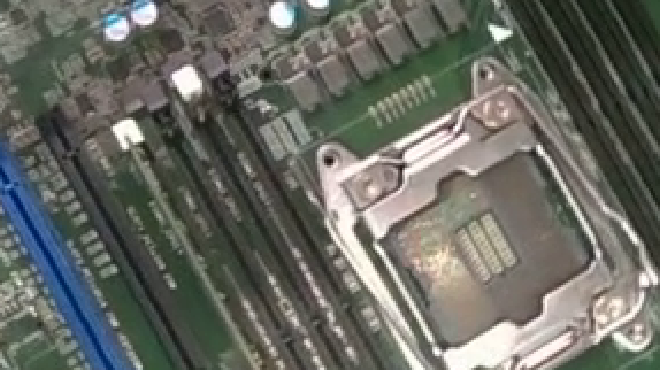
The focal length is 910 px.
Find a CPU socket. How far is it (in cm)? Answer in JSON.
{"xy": [493, 251], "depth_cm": 27.9}
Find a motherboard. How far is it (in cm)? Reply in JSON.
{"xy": [346, 148], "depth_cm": 27.9}
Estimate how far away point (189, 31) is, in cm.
27.9
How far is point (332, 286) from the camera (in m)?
0.27
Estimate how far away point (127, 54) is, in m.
0.28
